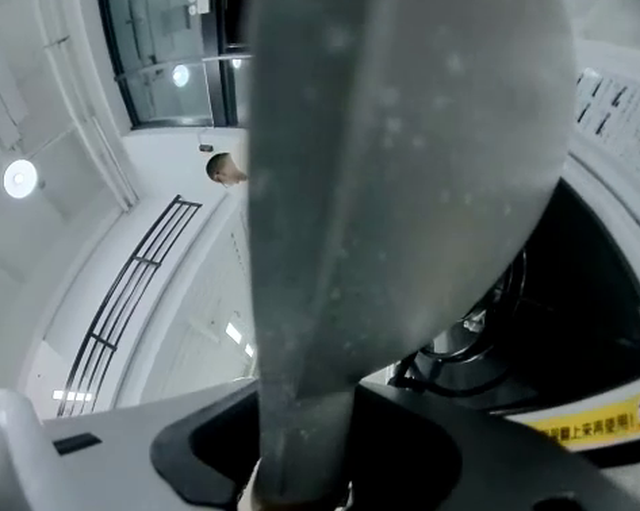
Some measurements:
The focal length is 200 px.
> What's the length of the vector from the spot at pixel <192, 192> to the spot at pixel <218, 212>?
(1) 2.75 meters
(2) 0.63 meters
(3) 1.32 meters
(2)
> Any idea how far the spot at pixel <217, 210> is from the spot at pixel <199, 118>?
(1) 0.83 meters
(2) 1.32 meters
(2)
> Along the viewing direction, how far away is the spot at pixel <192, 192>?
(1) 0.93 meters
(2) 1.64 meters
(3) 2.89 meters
(3)
